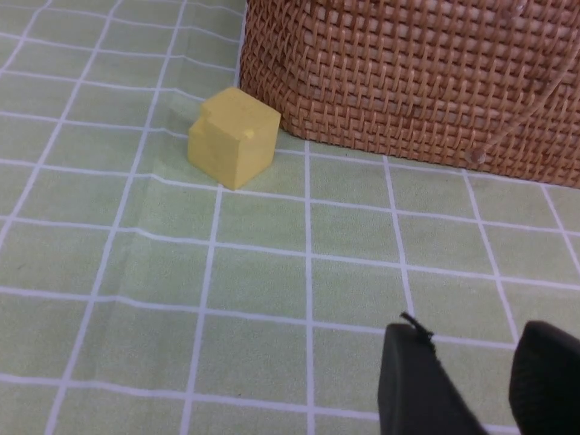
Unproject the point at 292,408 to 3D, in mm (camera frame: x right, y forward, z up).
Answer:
(1, 216, -76)

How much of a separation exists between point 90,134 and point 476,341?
230mm

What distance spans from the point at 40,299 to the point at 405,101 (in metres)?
0.214

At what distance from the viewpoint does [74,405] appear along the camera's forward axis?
0.658ft

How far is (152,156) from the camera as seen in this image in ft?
0.992

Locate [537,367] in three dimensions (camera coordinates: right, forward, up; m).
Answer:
(0.049, 0.111, -0.030)

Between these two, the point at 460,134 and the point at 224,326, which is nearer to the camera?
the point at 224,326

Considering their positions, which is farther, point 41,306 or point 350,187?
point 350,187

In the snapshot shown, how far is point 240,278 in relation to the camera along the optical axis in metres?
0.255

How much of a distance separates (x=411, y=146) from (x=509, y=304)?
0.353ft

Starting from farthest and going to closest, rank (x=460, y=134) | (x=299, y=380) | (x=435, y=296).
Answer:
(x=460, y=134) → (x=435, y=296) → (x=299, y=380)

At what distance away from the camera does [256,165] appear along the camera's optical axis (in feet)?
0.986

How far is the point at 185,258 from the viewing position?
0.846 feet

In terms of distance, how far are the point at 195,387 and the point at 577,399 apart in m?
0.149

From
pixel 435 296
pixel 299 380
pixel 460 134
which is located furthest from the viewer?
pixel 460 134

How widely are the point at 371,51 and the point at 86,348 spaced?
0.662ft

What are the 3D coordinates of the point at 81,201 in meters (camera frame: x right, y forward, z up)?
(-0.105, 0.271, 0.008)

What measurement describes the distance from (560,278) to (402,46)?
0.146m

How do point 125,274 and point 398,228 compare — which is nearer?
point 125,274

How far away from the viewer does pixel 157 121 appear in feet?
1.063

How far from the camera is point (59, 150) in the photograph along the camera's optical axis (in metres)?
0.294

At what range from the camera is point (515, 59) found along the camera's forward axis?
0.288 meters

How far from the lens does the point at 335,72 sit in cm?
30.1
